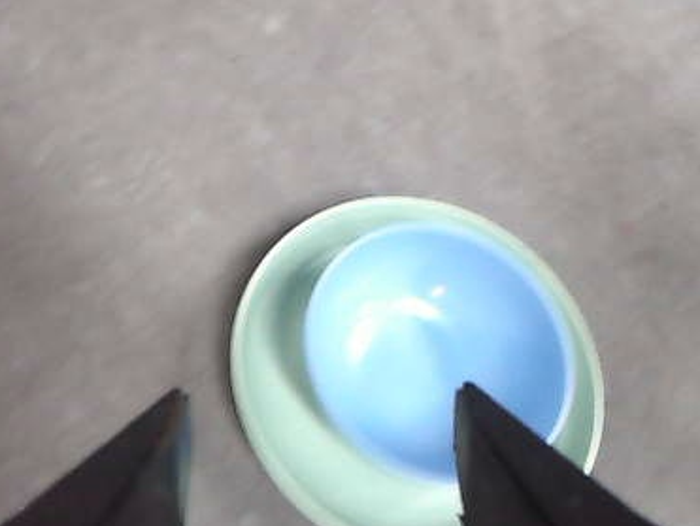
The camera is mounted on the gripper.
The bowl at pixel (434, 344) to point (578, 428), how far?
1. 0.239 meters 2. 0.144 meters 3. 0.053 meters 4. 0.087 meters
4
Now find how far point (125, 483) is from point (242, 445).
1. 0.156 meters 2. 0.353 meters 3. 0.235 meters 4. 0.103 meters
2
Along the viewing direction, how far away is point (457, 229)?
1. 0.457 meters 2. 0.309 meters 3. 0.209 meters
1
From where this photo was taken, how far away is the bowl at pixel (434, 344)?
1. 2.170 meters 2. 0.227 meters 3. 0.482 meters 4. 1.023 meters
3
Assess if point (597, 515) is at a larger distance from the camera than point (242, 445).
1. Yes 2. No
2
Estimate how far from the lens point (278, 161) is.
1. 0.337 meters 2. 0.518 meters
2
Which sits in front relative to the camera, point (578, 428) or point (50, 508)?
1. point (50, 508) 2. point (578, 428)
1
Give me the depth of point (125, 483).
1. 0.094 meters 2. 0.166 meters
1
